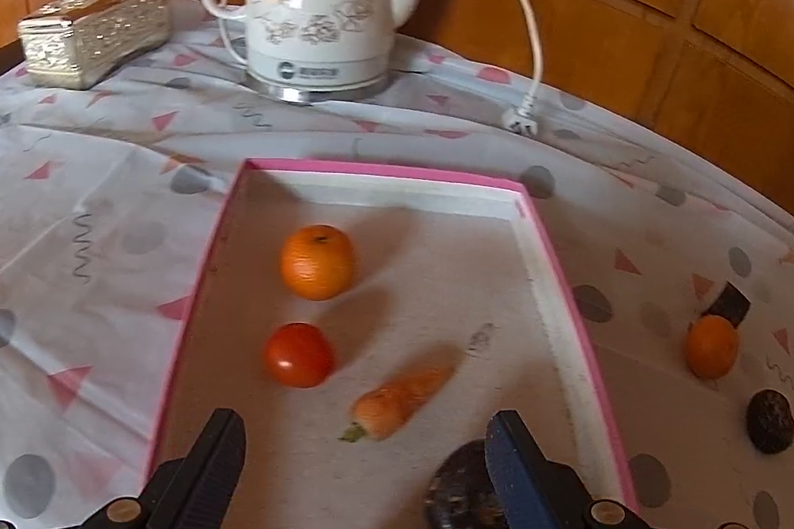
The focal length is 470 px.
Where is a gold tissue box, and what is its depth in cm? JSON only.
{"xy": [91, 28], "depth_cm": 39.1}
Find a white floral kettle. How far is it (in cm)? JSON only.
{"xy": [322, 11], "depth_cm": 35.0}
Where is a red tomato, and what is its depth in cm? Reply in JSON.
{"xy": [297, 351], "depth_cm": 19.7}
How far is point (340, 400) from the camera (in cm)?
20.7
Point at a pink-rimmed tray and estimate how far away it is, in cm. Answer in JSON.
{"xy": [459, 271], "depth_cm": 27.1}
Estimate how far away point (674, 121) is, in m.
0.415
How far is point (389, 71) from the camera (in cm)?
47.6
